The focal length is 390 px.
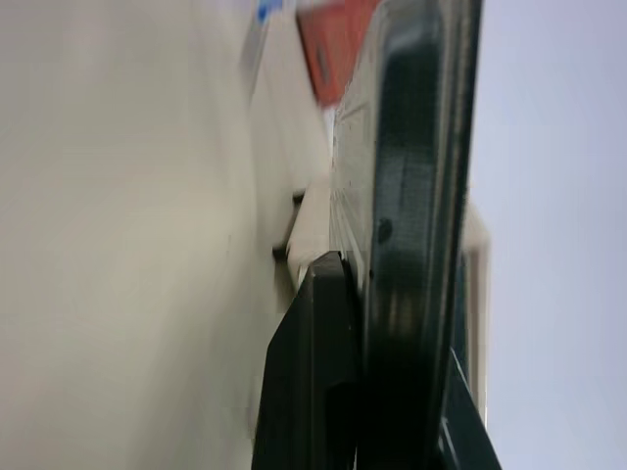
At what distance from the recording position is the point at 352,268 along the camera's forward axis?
2.91 inches

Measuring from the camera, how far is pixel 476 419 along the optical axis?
6.4 centimetres

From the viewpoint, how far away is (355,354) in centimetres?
6.2
